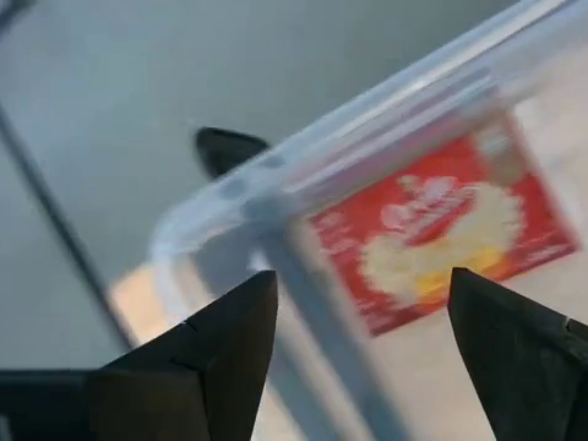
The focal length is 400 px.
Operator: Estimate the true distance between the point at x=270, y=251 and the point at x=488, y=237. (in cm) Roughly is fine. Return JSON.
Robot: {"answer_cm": 17}
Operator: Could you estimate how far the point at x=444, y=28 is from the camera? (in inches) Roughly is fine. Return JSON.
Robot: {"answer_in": 11}
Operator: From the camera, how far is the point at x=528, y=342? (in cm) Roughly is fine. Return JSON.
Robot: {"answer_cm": 7}
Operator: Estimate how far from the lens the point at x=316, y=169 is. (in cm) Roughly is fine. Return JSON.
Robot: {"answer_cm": 31}
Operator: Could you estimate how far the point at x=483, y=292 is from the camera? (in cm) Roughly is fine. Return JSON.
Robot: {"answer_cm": 9}
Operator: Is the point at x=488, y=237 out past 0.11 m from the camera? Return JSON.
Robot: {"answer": true}
